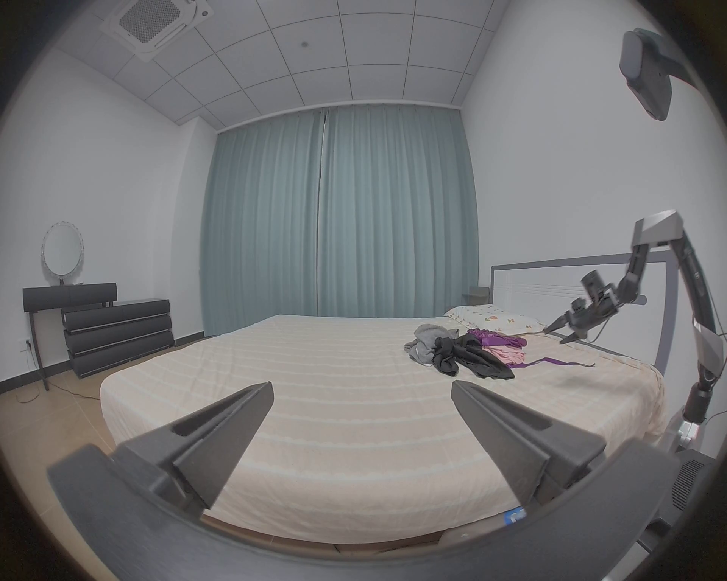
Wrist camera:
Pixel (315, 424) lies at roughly 15.3 in from the camera.
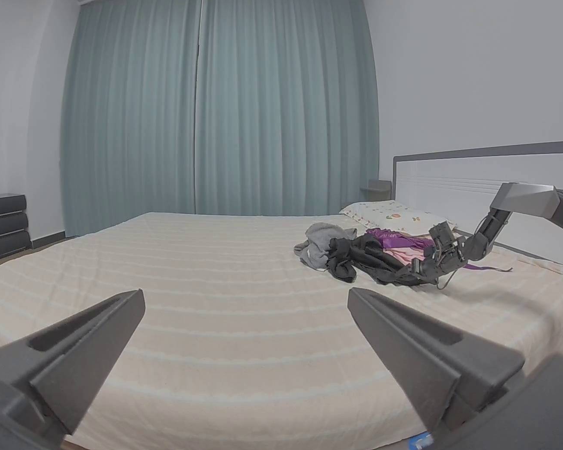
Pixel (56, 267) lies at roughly 21.0 in from the camera.
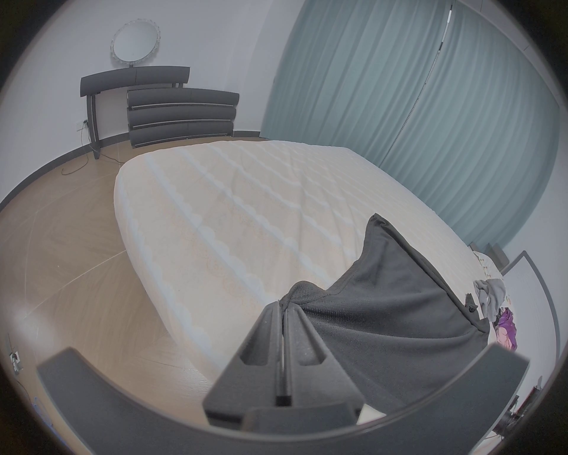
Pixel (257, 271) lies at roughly 6.6 in from the camera.
